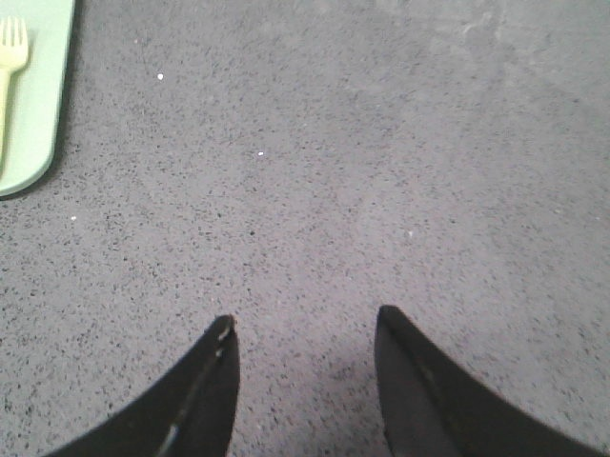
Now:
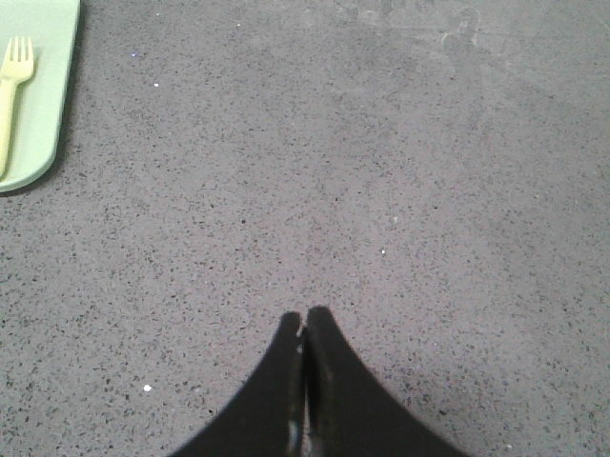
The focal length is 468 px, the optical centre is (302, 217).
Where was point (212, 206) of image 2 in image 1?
[219, 215]
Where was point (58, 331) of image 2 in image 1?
[58, 351]
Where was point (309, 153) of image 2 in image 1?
[322, 158]
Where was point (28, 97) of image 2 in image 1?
[22, 88]
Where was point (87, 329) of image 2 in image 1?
[88, 350]
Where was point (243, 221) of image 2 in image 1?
[252, 233]
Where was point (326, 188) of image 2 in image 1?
[339, 198]
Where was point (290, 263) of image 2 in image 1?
[300, 280]
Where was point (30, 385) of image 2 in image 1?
[29, 409]
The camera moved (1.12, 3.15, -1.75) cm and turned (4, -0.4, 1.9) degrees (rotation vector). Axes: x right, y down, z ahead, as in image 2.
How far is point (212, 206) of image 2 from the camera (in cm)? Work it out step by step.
Same point in image 1: (219, 215)
Lens distortion: small
Corrected for the turn = (219, 215) rotated by (-4, 0.4, -1.9) degrees = (223, 250)
Parallax in y = 250 − 206 = 44 px
Pixels from centre = 250 − 217 = 33 px
Depth = (focal length × move down − pixels from centre × move ahead) / parallax = (468 × 3.15 − 33 × (-1.75)) / 44 = (1474.2 − (-57.75)) / 44 = 1531.95 / 44 = 34.8 cm
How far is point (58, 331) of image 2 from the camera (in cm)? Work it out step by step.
Same point in image 1: (58, 351)
Lens distortion: small
Corrected for the turn = (58, 351) rotated by (-4, 0.4, -1.9) degrees = (62, 395)
Parallax in y = 395 − 331 = 64 px
Pixels from centre = 395 − 217 = 178 px
Depth = (focal length × move down − pixels from centre × move ahead) / parallax = (468 × 3.15 − 178 × (-1.75)) / 64 = (1474.2 − (-311.5)) / 64 = 1785.7 / 64 = 27.9 cm
